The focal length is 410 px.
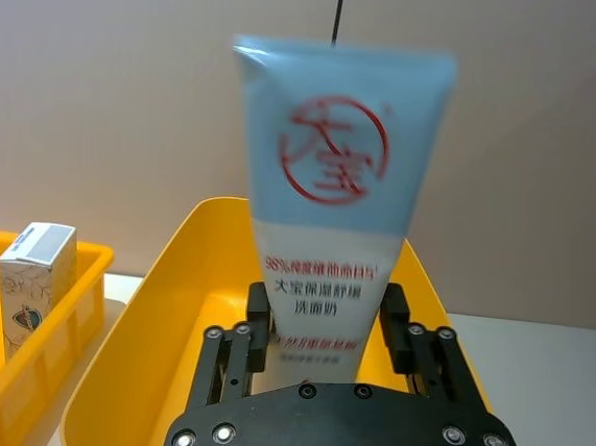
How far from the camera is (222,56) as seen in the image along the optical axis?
0.374 m

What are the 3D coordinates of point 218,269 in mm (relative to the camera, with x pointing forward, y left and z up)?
(433, 83, -49)

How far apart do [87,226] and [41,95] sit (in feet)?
0.461

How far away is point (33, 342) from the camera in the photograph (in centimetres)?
26.3

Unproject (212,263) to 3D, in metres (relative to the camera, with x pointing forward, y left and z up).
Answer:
(0.425, 0.088, -0.041)

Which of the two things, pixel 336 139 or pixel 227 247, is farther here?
pixel 227 247

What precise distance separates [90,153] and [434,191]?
35.6 centimetres

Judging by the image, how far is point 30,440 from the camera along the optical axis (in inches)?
10.90

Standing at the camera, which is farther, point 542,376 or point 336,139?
point 542,376

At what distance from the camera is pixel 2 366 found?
32.5 cm

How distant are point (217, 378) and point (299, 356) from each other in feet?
0.116

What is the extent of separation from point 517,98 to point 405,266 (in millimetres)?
197

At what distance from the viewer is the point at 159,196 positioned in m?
0.433

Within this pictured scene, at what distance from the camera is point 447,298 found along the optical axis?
0.490 meters

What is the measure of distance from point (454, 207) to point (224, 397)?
371mm

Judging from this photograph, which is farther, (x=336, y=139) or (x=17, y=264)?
(x=17, y=264)

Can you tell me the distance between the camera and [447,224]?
1.464 feet

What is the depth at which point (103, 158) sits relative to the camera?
16.33 inches

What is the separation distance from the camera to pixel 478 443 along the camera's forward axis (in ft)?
0.343

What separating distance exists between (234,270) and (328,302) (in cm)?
30.0

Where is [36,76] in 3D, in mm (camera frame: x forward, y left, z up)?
(381, 246, 138)

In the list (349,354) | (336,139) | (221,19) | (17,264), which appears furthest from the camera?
(221,19)

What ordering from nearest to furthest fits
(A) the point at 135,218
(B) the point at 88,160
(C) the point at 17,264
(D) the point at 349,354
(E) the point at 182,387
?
(D) the point at 349,354 < (C) the point at 17,264 < (E) the point at 182,387 < (B) the point at 88,160 < (A) the point at 135,218
